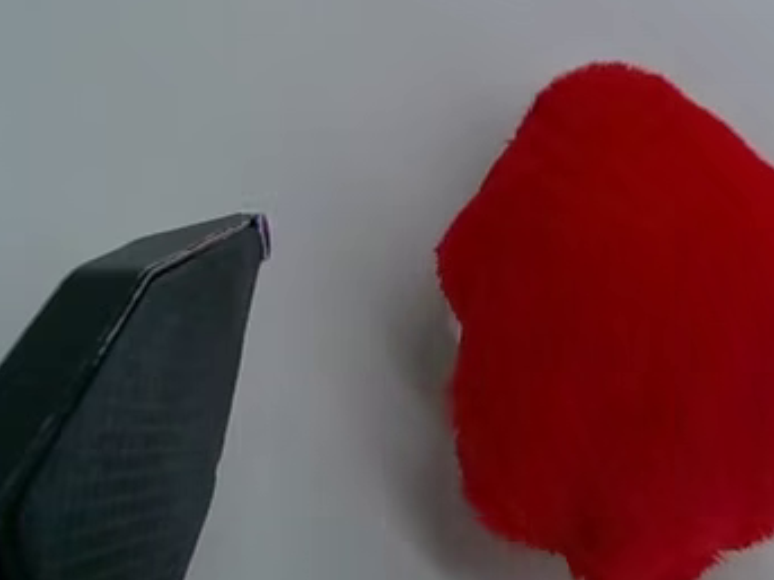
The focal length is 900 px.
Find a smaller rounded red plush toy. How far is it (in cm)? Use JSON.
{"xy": [653, 299], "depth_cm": 11.9}
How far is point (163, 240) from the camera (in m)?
0.09
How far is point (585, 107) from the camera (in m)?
0.14
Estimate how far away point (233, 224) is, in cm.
9.8
